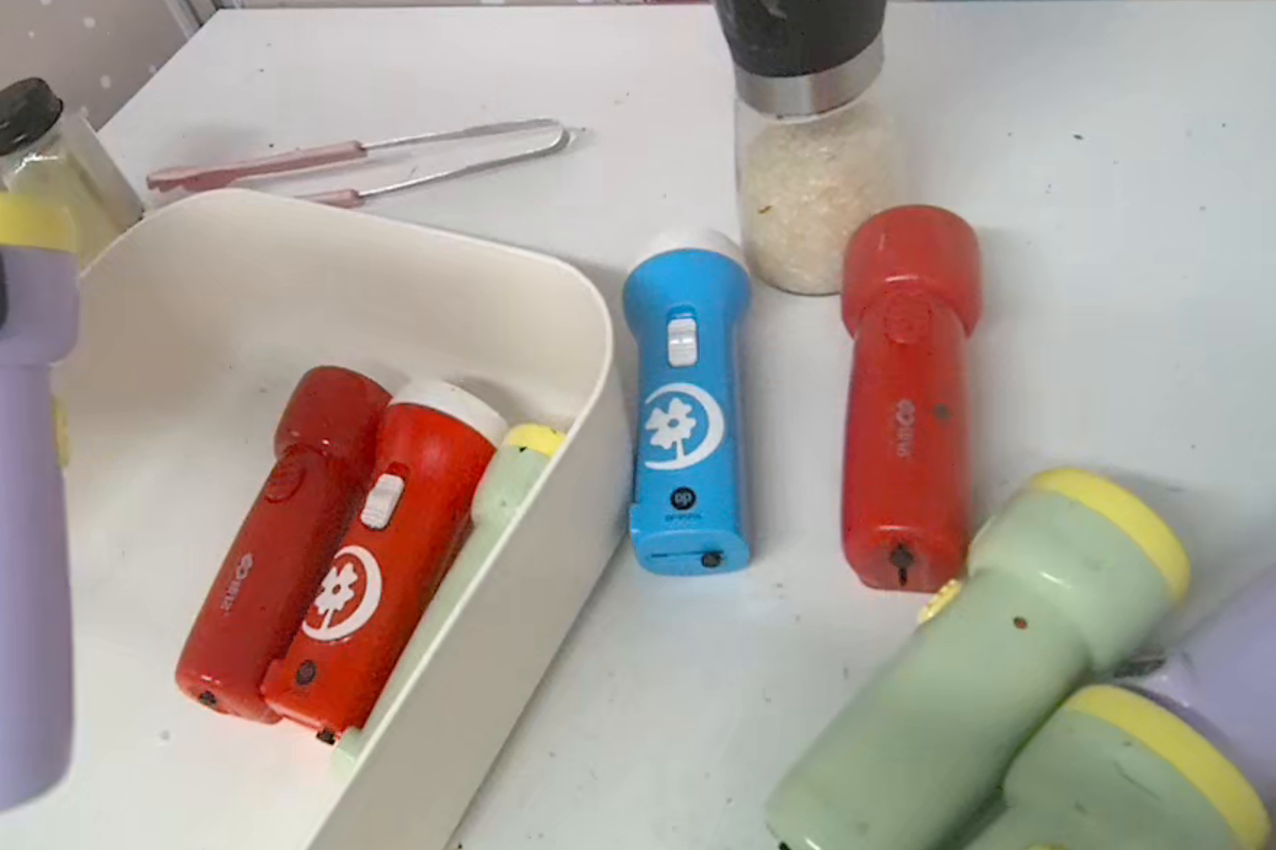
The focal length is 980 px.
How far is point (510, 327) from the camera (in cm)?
36.3
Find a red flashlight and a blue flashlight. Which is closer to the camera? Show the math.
Red flashlight: pixel (910, 302), depth ~ 31.7 cm
Blue flashlight: pixel (688, 290), depth ~ 34.9 cm
Comparison: 31.7 < 34.9
Answer: red flashlight
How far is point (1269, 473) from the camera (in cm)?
28.8
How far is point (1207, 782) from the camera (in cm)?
20.7
